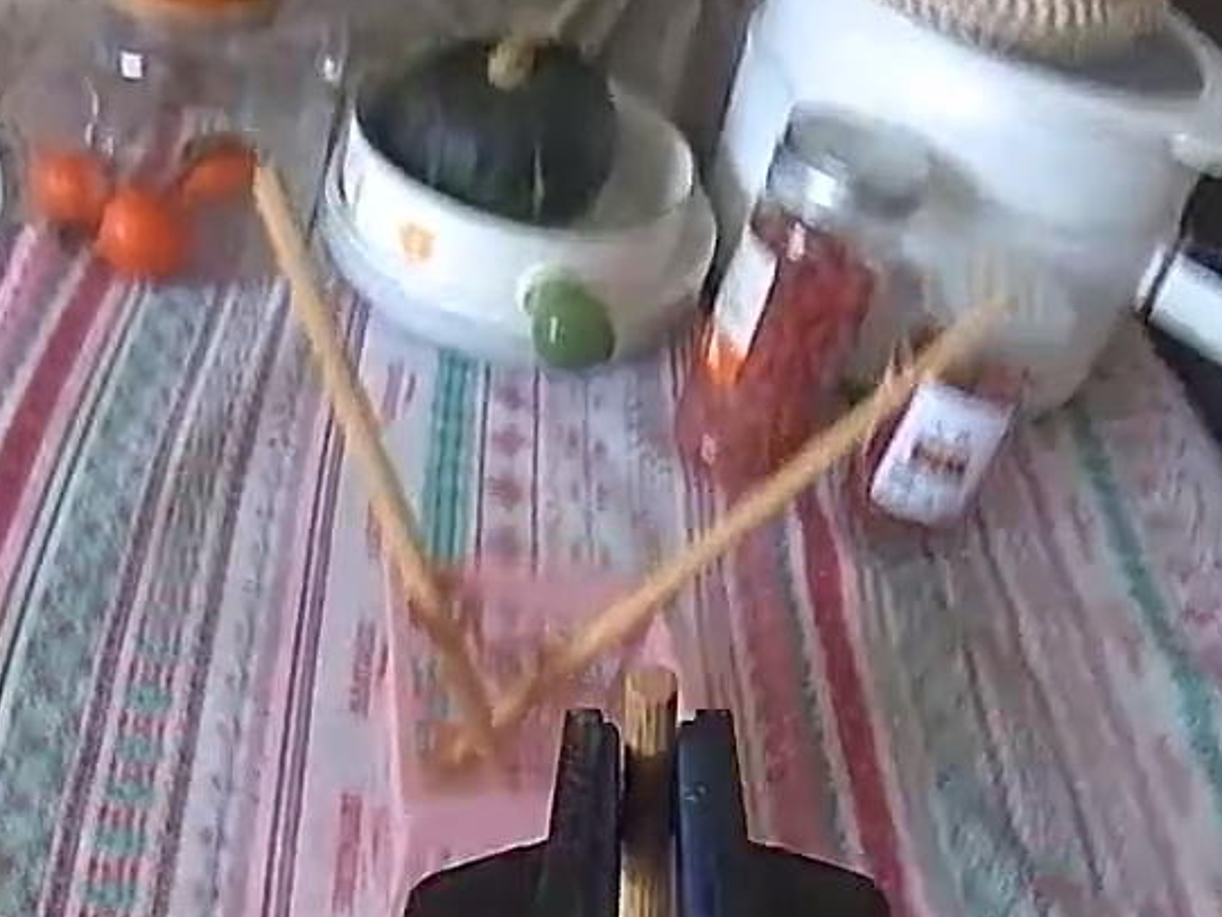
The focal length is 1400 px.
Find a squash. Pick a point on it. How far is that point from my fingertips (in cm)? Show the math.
Where the fingertips would meet: at (653, 776), depth ≈ 13.1 cm
Squash: at (513, 125), depth ≈ 57.6 cm
Ahead = object depth − fingertip depth = 57.6 − 13.1 = 44.5 cm
Right of the fingertips ≈ -6.0 cm
Down from the fingertips ≈ -15.6 cm
Distance = √(ahead² + right² + down²) = √(44.5² + (-6.0)² + (-15.6)²) = 47.5 cm
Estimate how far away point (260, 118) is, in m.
0.61
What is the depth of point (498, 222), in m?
0.56
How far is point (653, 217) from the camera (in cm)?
59.9
